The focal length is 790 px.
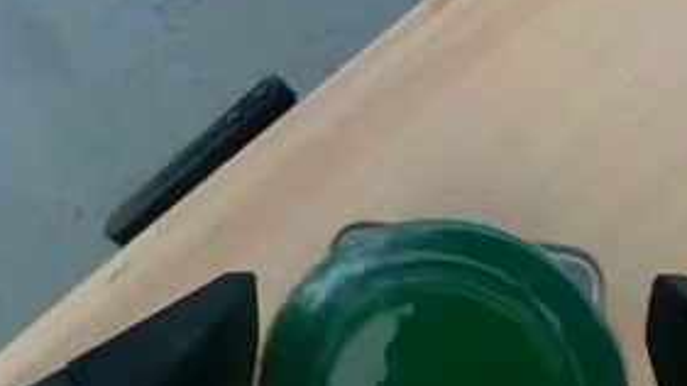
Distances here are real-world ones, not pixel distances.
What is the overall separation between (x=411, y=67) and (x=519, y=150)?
35 millimetres

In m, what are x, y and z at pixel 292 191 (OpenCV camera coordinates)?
(-0.013, 0.000, 0.207)

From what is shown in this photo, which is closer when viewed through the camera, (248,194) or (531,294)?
(531,294)

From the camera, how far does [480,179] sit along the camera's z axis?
197 millimetres

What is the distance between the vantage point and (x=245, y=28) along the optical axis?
3.895 ft

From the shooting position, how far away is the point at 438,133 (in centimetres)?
20.0

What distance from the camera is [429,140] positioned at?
0.201m

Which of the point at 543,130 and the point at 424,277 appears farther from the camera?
the point at 543,130

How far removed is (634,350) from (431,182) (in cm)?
6.4

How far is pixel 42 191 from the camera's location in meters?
1.232

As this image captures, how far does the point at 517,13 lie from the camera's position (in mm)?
198

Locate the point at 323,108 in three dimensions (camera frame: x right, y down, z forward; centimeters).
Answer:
(-0.5, -2.2, 20.8)

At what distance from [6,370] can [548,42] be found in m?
0.171

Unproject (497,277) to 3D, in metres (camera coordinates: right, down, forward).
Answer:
(0.018, 0.010, 0.094)

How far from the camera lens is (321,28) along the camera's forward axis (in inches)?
45.84

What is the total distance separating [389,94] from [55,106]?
1.136 m

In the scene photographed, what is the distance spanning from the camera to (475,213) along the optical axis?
197 millimetres

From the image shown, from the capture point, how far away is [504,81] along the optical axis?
0.649ft

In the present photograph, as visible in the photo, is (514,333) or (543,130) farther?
(543,130)

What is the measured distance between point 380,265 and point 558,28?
0.401 feet

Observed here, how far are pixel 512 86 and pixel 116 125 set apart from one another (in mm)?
1093
